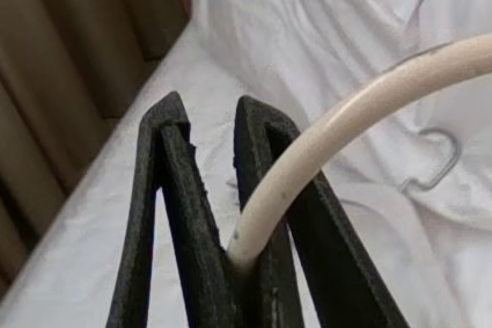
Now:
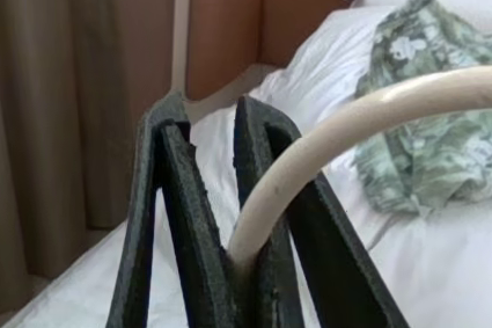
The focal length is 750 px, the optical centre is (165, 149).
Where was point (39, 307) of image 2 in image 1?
[114, 148]
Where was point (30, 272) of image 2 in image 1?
[102, 117]
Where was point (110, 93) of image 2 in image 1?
out of view
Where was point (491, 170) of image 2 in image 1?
out of view
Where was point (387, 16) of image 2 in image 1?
out of view
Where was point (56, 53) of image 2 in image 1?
out of view
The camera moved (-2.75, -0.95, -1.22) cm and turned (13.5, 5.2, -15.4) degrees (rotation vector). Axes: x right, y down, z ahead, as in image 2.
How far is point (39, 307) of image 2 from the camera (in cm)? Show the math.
Same point in image 1: (114, 148)
Lens distortion: small
Without the rotation = (114, 148) rotated by (-13.5, -5.2, 15.4) degrees = (21, 303)
Shift in x = 21 − 39 = -18 px
Pixels from centre = 21 − 165 = -144 px
Depth = (focal length × move right − pixels from centre × move ahead) ÷ shift = (750 × (-2.75) − (-144) × (-1.22)) ÷ (-18) = (-2062.5 − 175.68) ÷ (-18) = -2238.18 ÷ (-18) = 124.3 cm
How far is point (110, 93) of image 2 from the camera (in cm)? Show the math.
Same point in image 1: out of view, so can't triangulate
Estimated depth ≈ 217.2 cm
